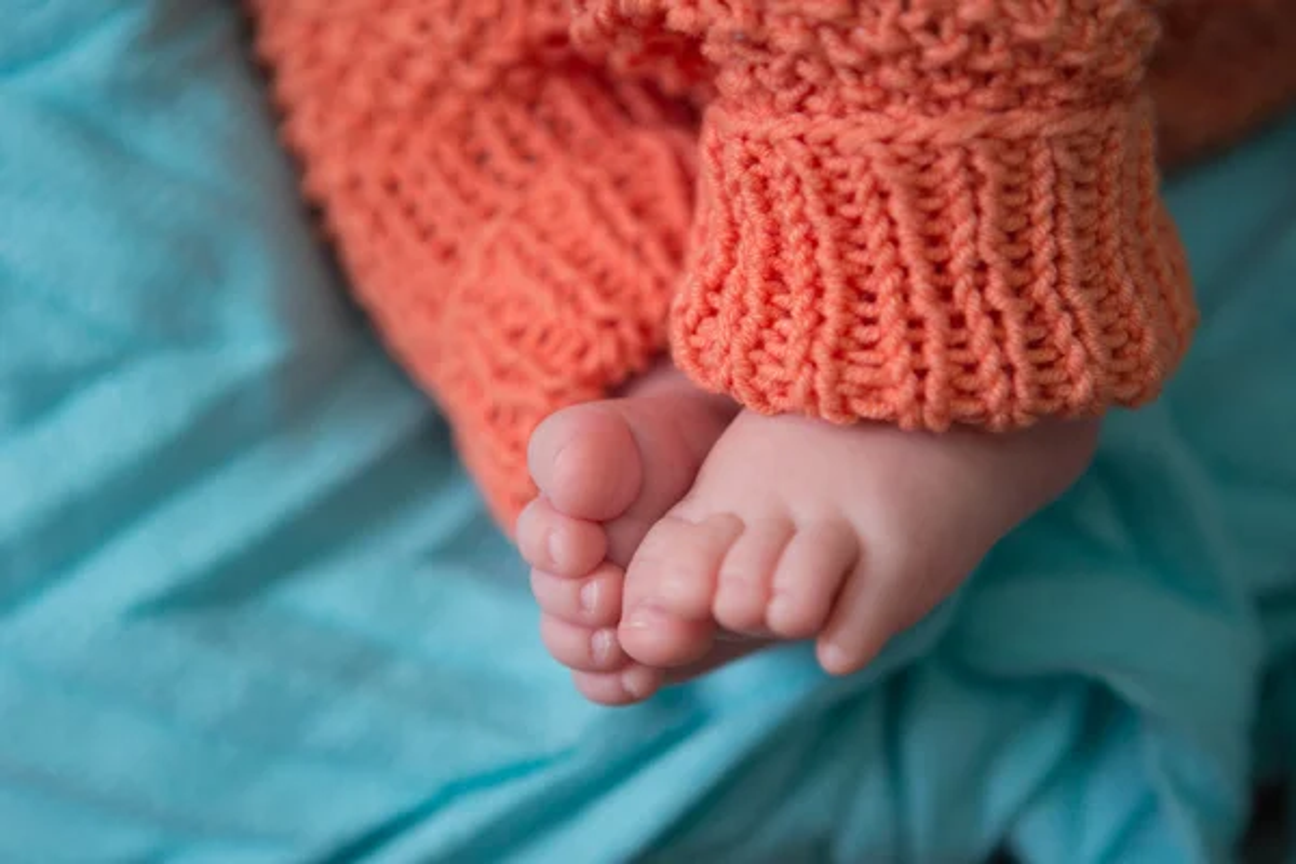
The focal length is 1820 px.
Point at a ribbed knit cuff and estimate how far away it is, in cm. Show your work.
Pixel: (932, 266)
Opposite edges: (694, 266), (1182, 266)
Size in pixels = 1182 − 694 = 488 px
Physical size ≈ 6.3 cm
Depth = focal length × physical size / size in pixels = 1820 × 6.3 / 488 = 23.5 cm
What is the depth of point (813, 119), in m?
0.231
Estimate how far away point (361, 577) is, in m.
0.309
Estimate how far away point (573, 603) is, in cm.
24.6
